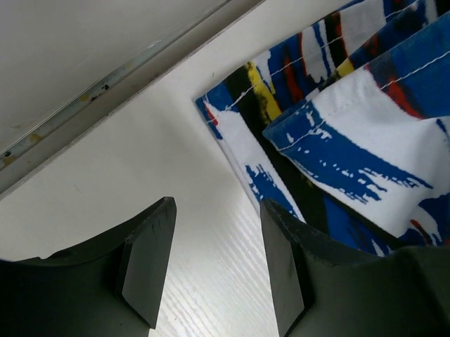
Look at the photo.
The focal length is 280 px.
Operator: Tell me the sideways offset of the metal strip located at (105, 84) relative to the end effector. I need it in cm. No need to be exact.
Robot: The side-to-side move that centers the gripper on the metal strip located at (105, 84) is 7 centimeters to the left.
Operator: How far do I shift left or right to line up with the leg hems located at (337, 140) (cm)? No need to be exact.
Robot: The lateral move that lines the hand up with the leg hems located at (337, 140) is 7 centimeters to the right.
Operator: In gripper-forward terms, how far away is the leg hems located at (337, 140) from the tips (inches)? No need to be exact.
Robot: The fingertips would draw even with the leg hems located at (337, 140) after a forward move of 1 inch.
